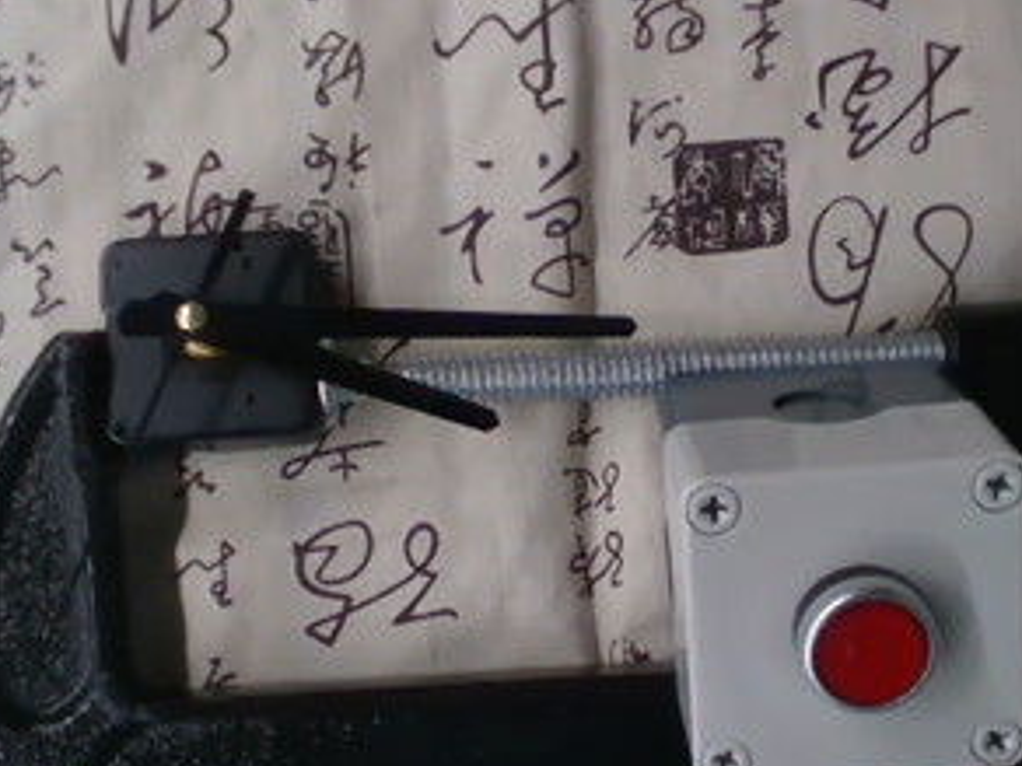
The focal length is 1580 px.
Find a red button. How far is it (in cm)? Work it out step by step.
Pixel: (869, 641)
Opposite edges: (830, 693), (909, 614)
Apparent span = √((909 - 830)² + (693 - 614)²) = 112 px
True span ≈ 2.3 cm
Distance from the camera = focal length × true span / apparent span = 1580 × 2.3 / 112 = 32.4 cm
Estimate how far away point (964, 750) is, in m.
0.35
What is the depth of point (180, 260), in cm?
40.4
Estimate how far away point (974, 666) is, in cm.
34.0
